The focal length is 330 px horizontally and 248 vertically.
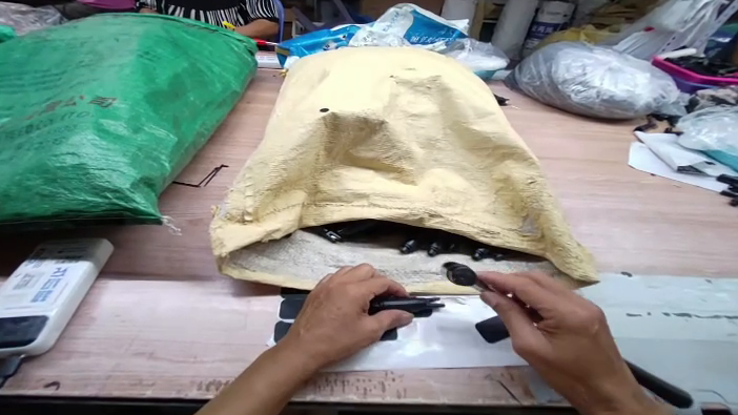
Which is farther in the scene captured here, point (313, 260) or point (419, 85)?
point (419, 85)

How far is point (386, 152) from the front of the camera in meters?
0.435

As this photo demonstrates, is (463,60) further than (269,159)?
Yes

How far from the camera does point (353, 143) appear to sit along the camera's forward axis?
43.0 centimetres

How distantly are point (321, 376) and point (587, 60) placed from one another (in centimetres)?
103.6

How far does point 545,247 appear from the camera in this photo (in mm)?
446

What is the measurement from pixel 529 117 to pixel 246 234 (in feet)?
2.856

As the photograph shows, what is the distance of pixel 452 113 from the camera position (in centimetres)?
47.0

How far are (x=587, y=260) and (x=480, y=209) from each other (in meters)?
0.143

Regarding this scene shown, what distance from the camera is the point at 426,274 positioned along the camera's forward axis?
41.5 centimetres

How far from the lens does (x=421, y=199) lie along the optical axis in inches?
16.64

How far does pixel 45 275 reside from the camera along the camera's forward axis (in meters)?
0.337

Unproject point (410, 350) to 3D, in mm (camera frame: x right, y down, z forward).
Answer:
(40, 184, 350)

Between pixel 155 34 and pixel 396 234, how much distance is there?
26.59 inches

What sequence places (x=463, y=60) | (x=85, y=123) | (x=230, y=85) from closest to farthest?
(x=85, y=123) → (x=230, y=85) → (x=463, y=60)

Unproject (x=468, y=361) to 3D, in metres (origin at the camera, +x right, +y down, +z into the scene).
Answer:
(0.096, 0.196, 0.350)

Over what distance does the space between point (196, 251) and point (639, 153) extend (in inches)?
36.43

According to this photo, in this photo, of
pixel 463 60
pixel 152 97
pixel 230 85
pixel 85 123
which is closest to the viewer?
pixel 85 123

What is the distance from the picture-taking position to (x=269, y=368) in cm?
27.8

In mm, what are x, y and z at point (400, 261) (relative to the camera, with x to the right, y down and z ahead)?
(40, 87, 429)

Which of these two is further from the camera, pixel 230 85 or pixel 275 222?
pixel 230 85

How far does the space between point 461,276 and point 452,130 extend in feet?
0.965

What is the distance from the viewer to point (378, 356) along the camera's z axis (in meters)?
0.342
